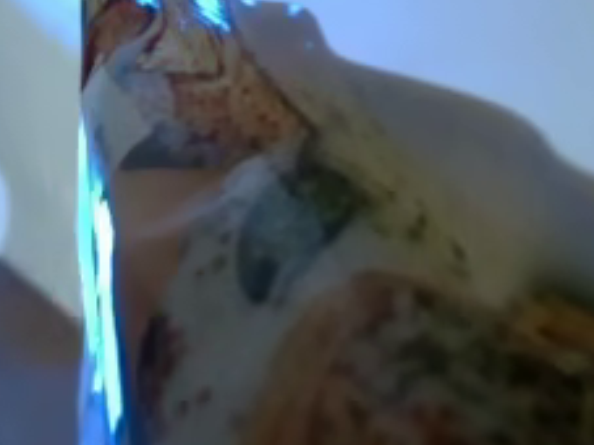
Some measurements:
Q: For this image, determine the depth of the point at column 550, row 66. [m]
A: roughly 0.226 metres
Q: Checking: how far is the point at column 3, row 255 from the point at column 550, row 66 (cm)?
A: roughly 23.3 centimetres
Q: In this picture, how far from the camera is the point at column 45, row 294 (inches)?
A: roughly 14.4 inches
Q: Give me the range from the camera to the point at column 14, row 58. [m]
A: roughly 0.265 metres
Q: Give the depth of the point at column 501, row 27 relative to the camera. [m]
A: roughly 0.220 metres
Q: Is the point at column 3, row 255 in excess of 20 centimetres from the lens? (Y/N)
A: Y
